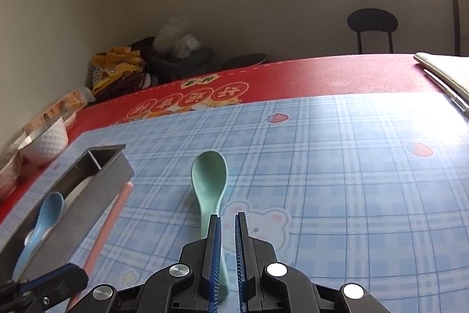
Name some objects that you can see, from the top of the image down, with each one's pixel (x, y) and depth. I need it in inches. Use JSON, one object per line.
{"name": "black chair", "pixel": [360, 21], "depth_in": 32.3}
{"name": "white plastic bag", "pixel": [176, 29], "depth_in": 38.7}
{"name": "white plastic bag", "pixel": [182, 48], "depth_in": 39.8}
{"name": "yellow plastic bag", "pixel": [109, 67], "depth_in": 38.0}
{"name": "white bowl", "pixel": [44, 144], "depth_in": 17.3}
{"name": "green spoon", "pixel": [209, 170], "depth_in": 9.2}
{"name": "blue spoon", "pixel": [52, 207], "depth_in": 9.8}
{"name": "pink stick", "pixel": [95, 252], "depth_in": 8.2}

